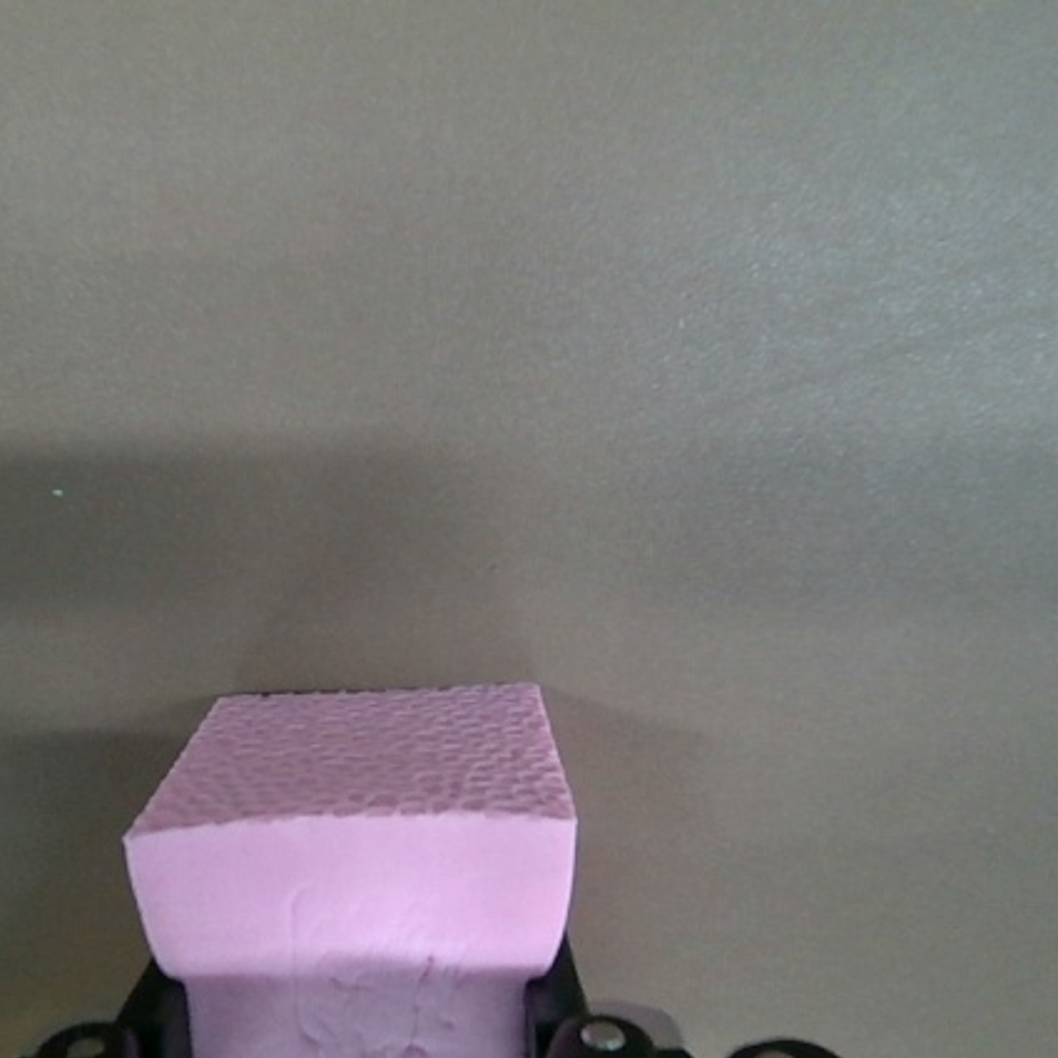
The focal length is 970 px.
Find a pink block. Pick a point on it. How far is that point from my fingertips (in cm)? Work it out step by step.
Where the fingertips would meet: pixel (368, 952), depth ≈ 16.4 cm
Pink block: pixel (352, 860), depth ≈ 12.5 cm
Ahead = object depth - fingertip depth = 12.5 - 16.4 = -3.9 cm
Right of the fingertips ≈ 0.0 cm
Down from the fingertips ≈ -2.6 cm
Total distance = sqrt(ahead^2 + right^2 + down^2) = sqrt((-3.9)^2 + 0.0^2 + (-2.6)^2) = 4.7 cm
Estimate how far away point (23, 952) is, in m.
0.196
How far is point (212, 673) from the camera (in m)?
0.182
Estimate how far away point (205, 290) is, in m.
0.171
